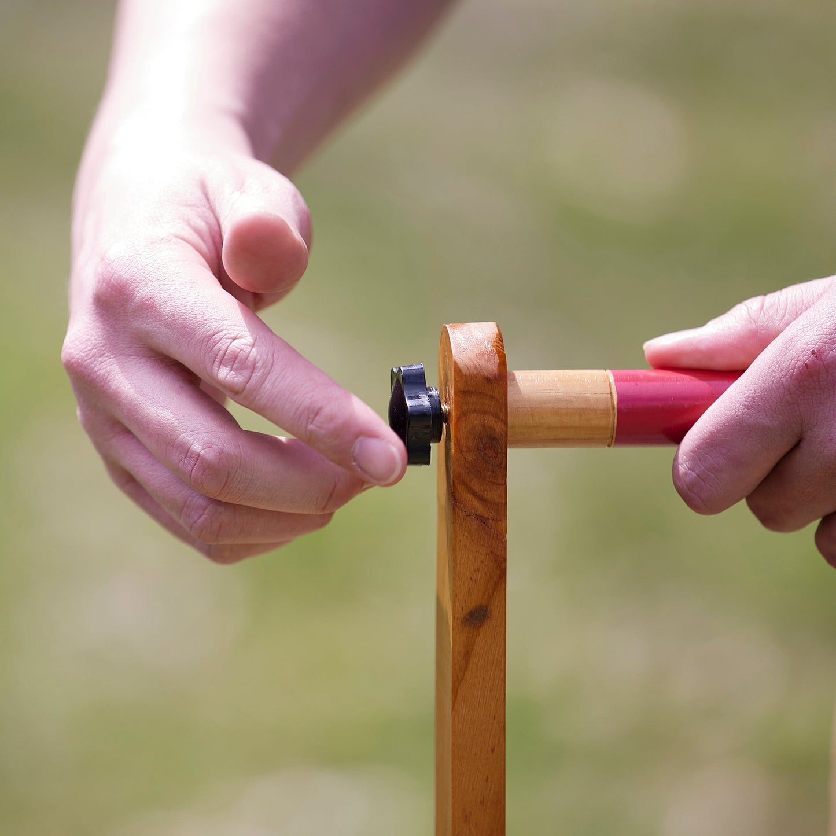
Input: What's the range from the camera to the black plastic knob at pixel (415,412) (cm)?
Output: From the viewpoint of this photo, the black plastic knob at pixel (415,412) is 44 centimetres away.
